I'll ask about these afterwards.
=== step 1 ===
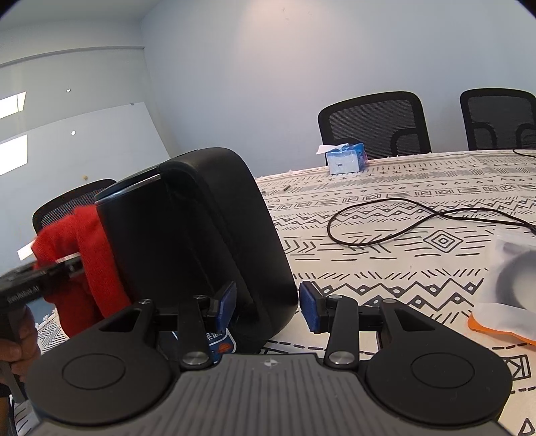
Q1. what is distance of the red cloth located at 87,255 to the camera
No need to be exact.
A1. 17 cm

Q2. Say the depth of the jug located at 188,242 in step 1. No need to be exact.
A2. 15 cm

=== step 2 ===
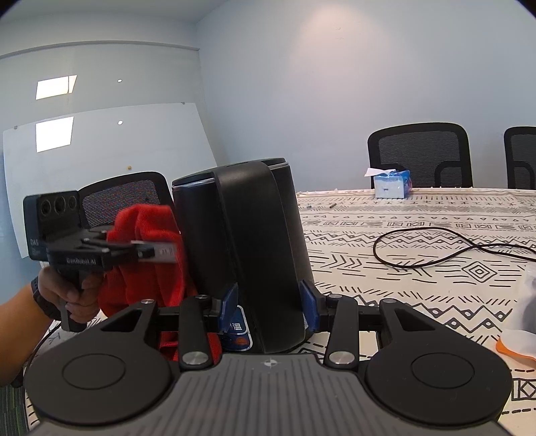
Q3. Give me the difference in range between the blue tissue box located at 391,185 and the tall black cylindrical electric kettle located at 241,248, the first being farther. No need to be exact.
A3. 57 cm

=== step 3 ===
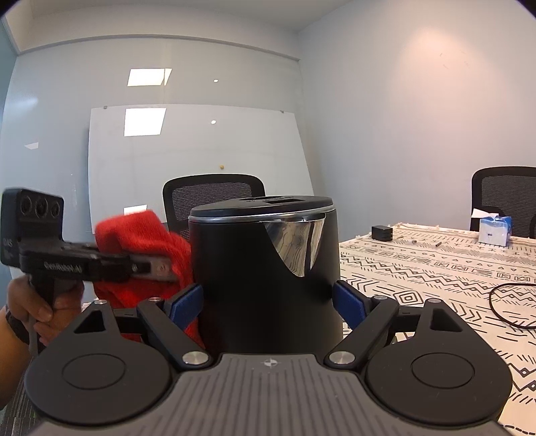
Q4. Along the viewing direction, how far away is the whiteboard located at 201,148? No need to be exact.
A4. 177 cm

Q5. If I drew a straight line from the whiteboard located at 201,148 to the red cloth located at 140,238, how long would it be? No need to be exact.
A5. 175 cm

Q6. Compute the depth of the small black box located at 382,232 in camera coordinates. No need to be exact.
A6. 69 cm

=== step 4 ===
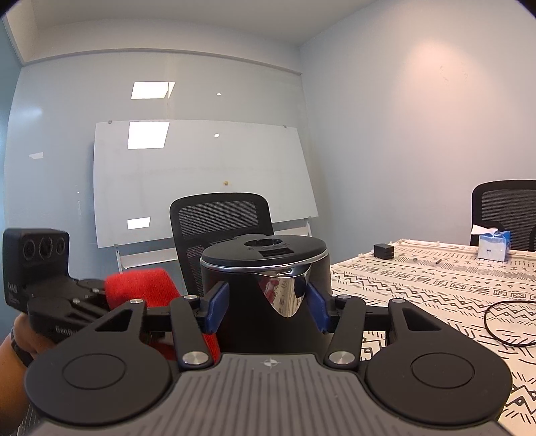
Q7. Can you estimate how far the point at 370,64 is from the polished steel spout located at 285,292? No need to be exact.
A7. 237 cm

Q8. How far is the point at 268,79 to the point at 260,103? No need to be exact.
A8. 37 cm

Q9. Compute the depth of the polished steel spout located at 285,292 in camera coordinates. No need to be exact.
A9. 14 cm

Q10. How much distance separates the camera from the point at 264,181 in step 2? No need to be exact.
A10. 13 cm

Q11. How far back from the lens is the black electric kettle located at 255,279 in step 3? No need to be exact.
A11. 11 cm

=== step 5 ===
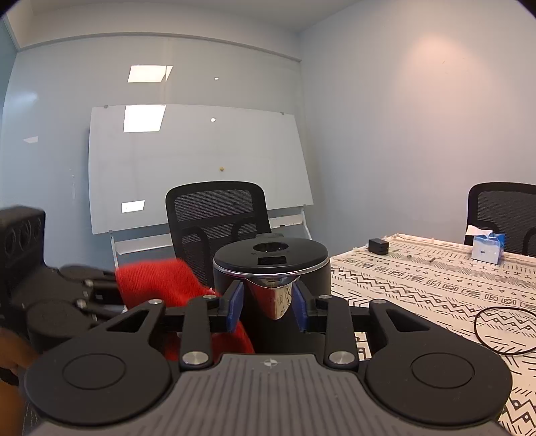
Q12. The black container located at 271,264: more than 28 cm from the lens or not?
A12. nope

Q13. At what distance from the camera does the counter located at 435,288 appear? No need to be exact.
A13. 45 cm

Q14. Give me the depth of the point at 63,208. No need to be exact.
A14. 130 cm

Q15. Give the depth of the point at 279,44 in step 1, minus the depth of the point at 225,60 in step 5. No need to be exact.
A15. -47 cm

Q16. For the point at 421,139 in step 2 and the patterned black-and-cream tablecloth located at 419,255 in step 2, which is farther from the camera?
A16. the point at 421,139 in step 2

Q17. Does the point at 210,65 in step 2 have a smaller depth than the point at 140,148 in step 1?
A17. nope

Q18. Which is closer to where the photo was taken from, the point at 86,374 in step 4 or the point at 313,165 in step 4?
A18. the point at 86,374 in step 4

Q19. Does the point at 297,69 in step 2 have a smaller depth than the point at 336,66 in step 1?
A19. nope

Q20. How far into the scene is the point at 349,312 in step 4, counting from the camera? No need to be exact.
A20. 8 cm

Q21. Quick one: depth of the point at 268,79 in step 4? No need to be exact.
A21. 230 cm

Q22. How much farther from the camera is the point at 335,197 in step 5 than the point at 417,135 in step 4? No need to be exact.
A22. 74 cm

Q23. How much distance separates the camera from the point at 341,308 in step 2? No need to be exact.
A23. 9 cm

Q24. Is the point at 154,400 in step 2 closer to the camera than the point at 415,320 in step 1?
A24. yep

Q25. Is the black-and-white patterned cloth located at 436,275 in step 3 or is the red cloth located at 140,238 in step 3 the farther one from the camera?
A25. the black-and-white patterned cloth

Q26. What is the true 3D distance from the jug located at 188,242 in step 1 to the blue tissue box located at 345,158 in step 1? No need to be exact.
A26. 67 cm

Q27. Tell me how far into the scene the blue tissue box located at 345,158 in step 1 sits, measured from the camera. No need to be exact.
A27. 71 cm

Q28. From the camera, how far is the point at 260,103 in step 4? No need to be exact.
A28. 222 cm

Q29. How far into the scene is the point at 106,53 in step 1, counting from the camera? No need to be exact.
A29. 164 cm

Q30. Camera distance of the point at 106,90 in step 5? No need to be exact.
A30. 142 cm

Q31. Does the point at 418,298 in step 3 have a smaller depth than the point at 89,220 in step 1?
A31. nope

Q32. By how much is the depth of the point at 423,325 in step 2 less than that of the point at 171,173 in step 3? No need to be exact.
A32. 156 cm

